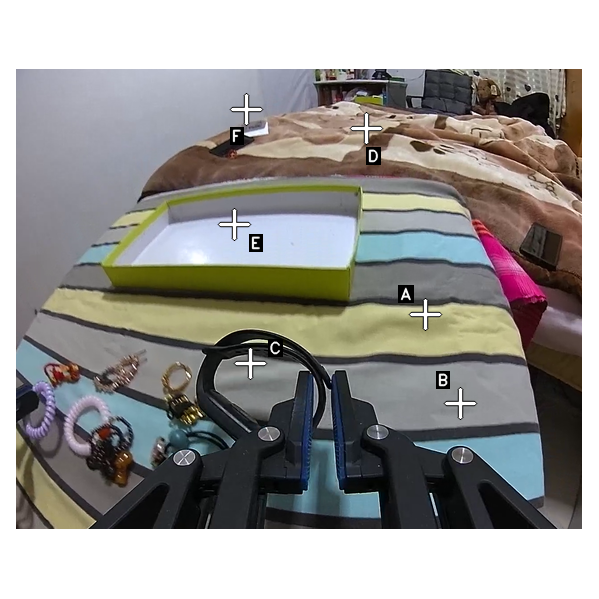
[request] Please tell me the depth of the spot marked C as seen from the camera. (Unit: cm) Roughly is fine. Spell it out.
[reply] Eighteen centimetres
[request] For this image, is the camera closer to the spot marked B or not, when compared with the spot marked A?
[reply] Yes
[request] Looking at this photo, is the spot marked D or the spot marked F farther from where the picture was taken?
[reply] The spot marked F
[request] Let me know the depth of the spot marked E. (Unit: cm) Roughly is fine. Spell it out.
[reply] Thirty-two centimetres
